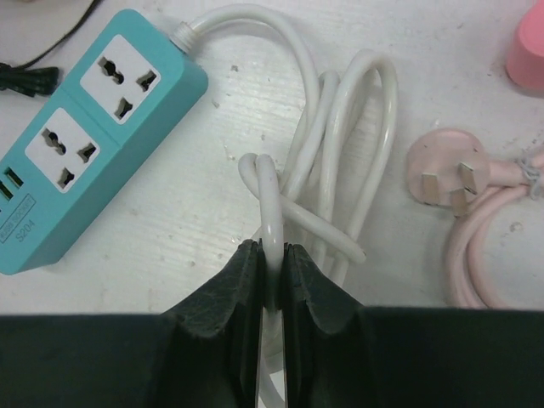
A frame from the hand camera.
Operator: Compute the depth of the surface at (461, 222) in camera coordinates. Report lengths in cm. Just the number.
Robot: 18.1
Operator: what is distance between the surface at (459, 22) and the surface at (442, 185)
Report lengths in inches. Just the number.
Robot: 3.4
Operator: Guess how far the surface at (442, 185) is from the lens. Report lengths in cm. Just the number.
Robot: 16.8
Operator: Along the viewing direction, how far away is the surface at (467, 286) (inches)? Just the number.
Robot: 7.3
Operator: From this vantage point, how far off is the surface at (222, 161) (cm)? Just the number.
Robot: 21.2
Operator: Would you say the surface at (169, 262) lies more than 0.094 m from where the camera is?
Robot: yes
